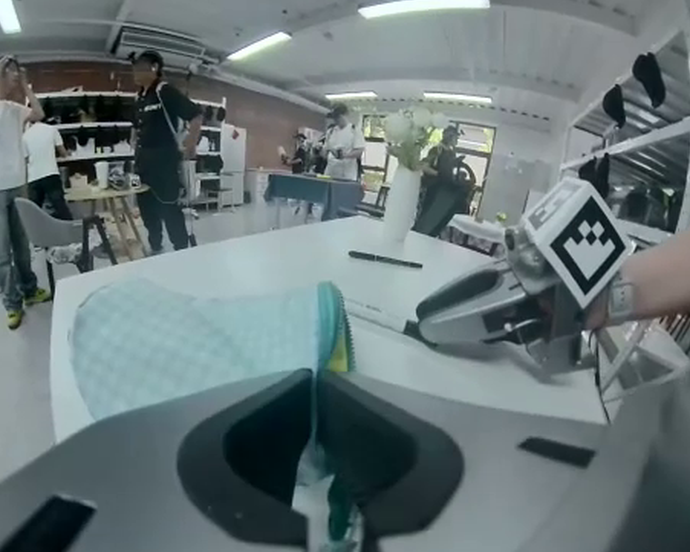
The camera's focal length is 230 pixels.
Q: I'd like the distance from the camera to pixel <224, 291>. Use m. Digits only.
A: 0.258
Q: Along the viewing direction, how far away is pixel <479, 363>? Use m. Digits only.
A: 0.224
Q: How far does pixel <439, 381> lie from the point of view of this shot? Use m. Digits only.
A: 0.197
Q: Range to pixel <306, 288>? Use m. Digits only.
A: 0.277
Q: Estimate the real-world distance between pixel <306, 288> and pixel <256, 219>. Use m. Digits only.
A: 3.572
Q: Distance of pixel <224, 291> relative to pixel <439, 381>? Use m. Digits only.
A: 0.252
